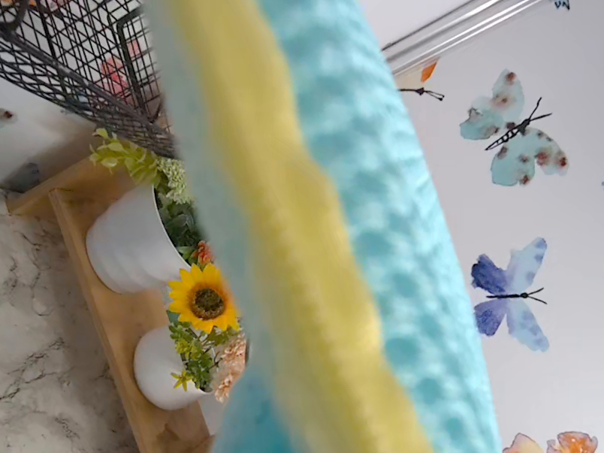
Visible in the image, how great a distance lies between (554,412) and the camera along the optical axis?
2.218ft

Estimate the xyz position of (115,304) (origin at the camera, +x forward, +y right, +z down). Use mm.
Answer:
(607, -231, 93)

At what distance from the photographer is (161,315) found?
0.689 m

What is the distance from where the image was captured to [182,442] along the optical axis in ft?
2.034

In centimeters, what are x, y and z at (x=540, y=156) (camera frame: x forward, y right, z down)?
(72.4, 32.2, -8.2)

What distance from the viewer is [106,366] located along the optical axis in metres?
0.660

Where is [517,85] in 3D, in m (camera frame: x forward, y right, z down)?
(0.743, 0.292, -0.173)

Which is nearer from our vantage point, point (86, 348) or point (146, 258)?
point (146, 258)

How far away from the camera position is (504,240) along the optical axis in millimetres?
721

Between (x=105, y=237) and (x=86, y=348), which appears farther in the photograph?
(x=86, y=348)

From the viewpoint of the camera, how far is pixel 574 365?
679 millimetres

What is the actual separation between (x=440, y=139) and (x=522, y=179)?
12.2 centimetres

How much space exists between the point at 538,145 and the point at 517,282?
0.176 meters

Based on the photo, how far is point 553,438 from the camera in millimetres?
672

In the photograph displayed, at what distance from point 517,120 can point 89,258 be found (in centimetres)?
59.1

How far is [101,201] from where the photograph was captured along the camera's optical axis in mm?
642

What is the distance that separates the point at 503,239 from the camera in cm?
72.1

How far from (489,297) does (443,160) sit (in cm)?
19.3

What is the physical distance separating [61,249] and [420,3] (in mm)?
555

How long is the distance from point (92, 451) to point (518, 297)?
59.2cm
